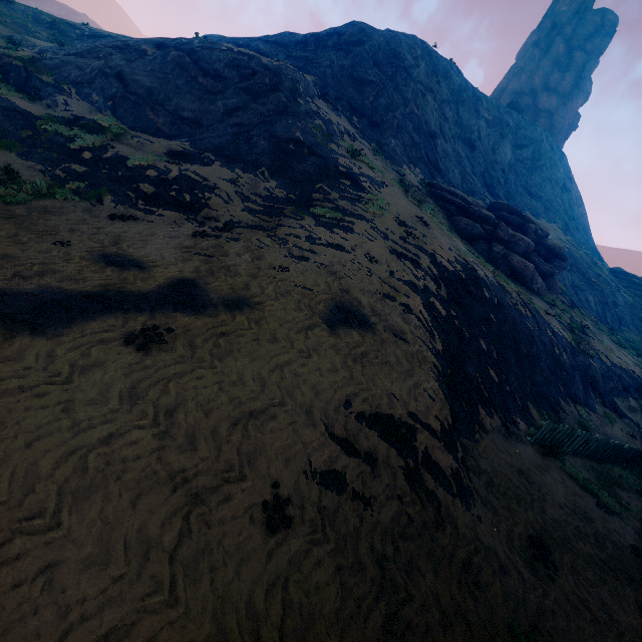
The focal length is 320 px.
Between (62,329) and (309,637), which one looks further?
(62,329)

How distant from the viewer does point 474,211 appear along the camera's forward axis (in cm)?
2292

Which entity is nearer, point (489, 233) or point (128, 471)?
point (128, 471)

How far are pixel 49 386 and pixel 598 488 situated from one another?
14505 millimetres

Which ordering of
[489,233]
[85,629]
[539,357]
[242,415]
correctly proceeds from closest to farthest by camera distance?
1. [85,629]
2. [242,415]
3. [539,357]
4. [489,233]

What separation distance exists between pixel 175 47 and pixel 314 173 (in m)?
15.3

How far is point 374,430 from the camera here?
6066 mm

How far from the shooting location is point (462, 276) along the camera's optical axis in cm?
1417

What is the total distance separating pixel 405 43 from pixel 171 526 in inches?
1808

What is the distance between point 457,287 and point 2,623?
1419 cm

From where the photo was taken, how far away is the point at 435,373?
8.41 metres

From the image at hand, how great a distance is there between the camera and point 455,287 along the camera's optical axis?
525 inches

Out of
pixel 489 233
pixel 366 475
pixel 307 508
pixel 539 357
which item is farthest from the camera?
pixel 489 233

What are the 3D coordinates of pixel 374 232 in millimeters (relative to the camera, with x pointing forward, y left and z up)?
(13109, -2192, 3626)

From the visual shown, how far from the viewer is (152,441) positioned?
4227mm

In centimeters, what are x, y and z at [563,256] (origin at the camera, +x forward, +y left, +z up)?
(2728, -2059, 550)

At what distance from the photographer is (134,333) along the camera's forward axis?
5.62 meters

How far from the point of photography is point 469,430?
925 centimetres

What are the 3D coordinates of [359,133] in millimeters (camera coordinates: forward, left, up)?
(25297, -3044, 14743)

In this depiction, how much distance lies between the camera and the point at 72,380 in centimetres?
457

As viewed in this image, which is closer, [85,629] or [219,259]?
[85,629]

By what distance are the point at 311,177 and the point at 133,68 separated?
14.9 metres

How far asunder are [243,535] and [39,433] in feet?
8.95
